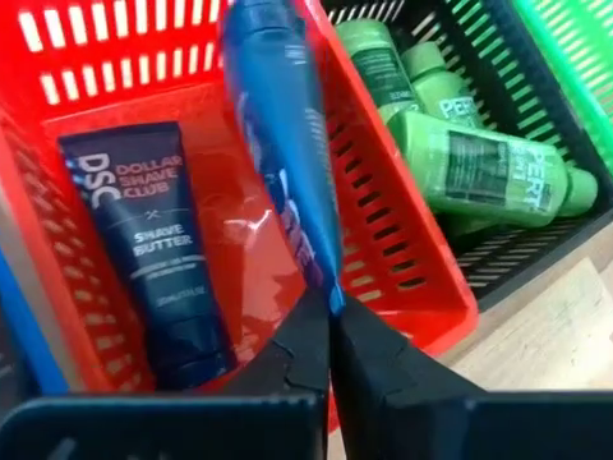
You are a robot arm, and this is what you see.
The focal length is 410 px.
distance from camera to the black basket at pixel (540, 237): 0.184 m
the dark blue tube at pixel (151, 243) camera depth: 0.134 m
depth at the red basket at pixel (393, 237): 0.151 m
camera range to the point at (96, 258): 0.137 m
